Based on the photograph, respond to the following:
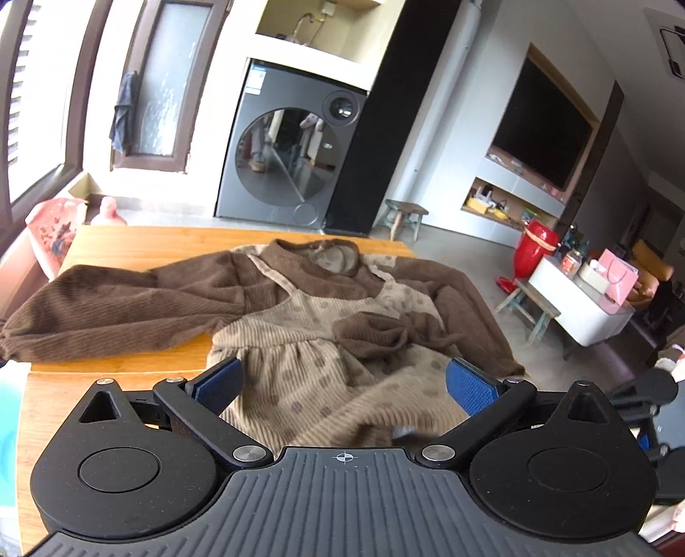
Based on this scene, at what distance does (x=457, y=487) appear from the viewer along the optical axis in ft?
0.17

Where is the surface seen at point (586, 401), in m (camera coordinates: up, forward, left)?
(-0.034, 0.068, -0.070)

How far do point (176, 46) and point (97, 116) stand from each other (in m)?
0.49

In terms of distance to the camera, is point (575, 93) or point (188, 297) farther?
point (575, 93)

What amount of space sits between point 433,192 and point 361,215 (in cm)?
84.2

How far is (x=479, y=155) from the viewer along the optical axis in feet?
7.47

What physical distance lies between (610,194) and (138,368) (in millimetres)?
4802

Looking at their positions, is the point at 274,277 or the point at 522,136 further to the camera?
the point at 522,136

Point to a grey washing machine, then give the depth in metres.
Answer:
(291, 150), 1.419 metres

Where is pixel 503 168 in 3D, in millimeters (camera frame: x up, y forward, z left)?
(1028, 2465, -1412)

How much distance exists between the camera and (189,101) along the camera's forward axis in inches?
46.46

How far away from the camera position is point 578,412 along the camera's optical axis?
0.07 m

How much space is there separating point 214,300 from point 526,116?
2.93 metres

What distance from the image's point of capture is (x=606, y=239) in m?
3.52

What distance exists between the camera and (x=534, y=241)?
67.71 inches

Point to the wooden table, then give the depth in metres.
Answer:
(141,240), 0.356 metres

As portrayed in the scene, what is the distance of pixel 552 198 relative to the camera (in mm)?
2898

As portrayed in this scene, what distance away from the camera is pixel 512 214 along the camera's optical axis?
2984 mm

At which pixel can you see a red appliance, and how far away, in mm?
(535, 253), 1728 mm

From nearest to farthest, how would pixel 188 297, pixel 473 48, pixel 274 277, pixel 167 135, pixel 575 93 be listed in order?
pixel 188 297, pixel 274 277, pixel 167 135, pixel 473 48, pixel 575 93

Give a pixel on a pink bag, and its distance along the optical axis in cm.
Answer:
(619,277), 151.1 cm

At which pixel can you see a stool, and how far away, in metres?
(405, 214), 1.994 metres
